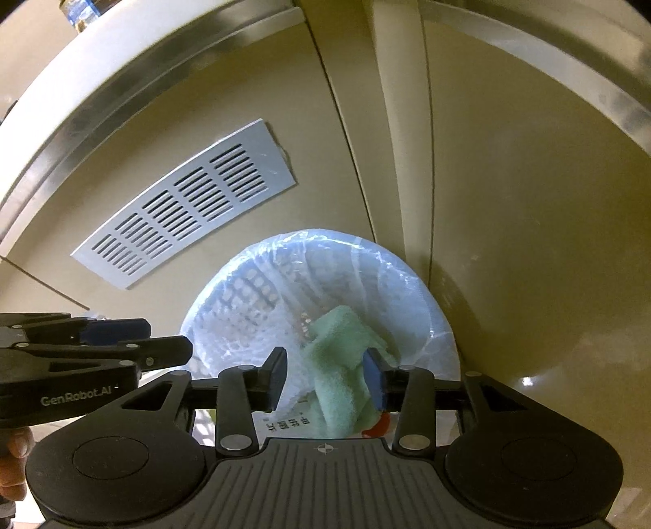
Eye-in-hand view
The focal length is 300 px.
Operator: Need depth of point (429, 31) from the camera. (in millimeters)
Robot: 118 mm.
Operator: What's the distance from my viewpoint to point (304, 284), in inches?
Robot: 12 in.
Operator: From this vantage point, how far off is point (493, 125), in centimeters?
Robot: 12 cm.
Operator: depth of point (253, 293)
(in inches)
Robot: 12 in.
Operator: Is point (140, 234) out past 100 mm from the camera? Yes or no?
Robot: Yes.
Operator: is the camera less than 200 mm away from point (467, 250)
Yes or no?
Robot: No.
